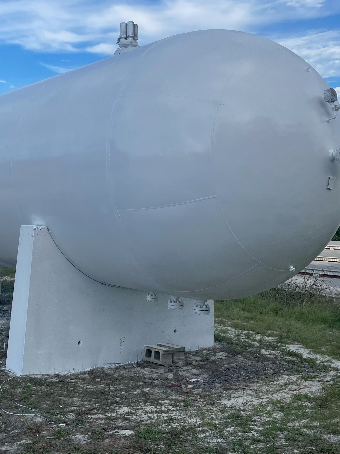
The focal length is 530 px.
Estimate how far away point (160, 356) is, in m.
6.324
